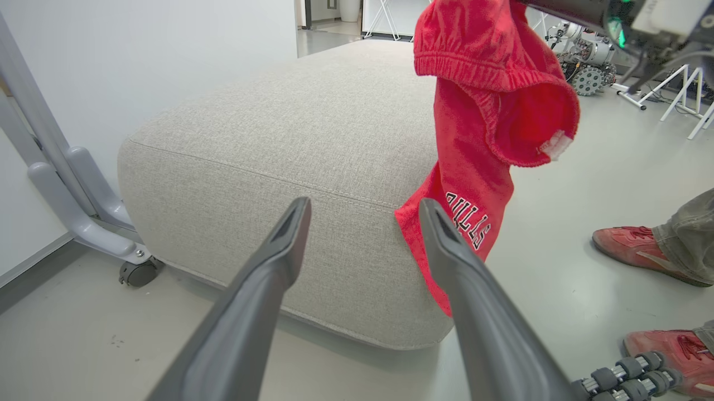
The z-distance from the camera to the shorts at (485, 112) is 21.8 cm.
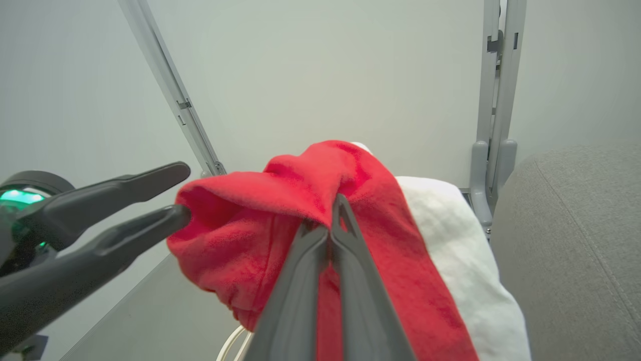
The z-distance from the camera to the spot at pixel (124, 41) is 69.2 cm.
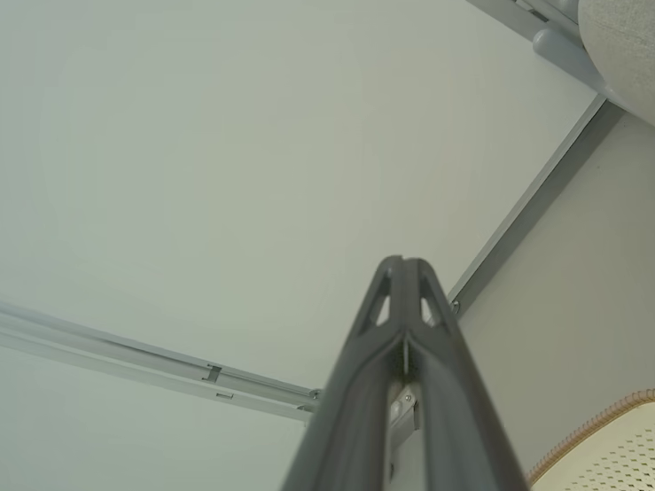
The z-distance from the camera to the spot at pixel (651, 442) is 40.7 cm.
